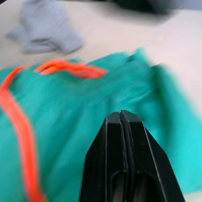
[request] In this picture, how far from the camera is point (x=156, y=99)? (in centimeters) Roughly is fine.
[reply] 18 cm
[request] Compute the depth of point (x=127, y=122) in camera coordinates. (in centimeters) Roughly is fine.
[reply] 8 cm
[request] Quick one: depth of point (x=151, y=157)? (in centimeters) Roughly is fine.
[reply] 6 cm
